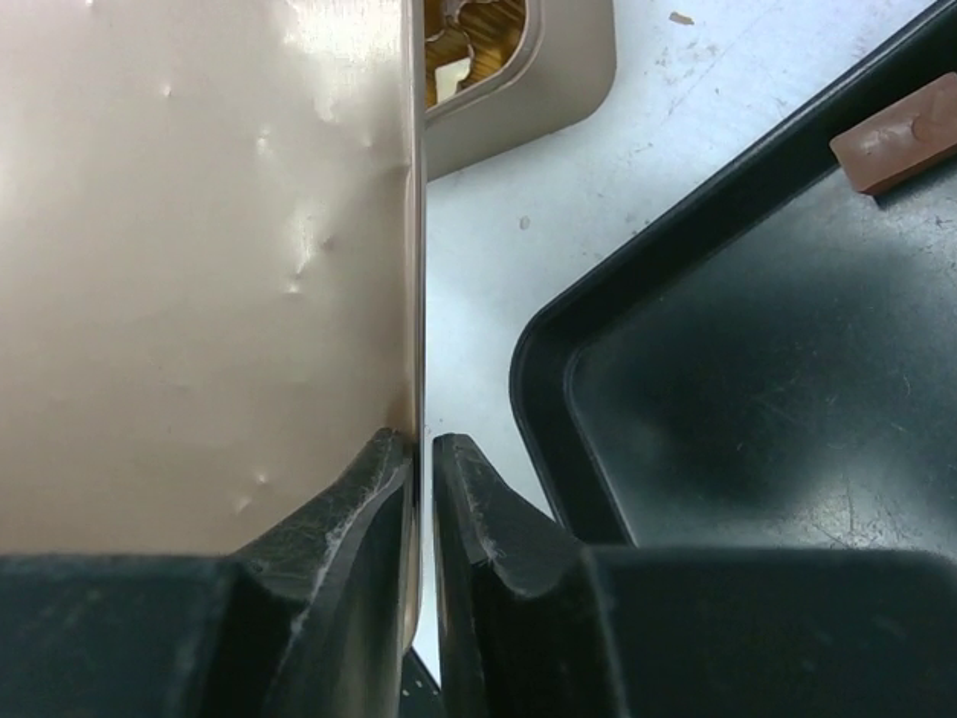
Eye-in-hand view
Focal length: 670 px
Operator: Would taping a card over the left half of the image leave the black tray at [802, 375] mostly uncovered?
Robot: Yes
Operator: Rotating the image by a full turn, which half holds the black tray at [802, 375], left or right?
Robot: Right
